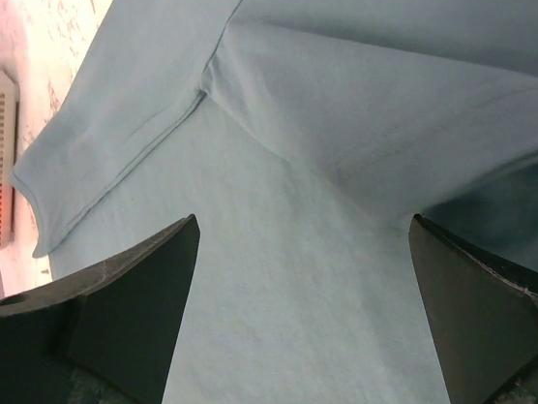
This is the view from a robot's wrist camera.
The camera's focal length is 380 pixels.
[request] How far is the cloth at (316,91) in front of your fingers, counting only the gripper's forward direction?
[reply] Approximately 6.1 cm.
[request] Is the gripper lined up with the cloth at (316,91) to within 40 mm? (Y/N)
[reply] Y.
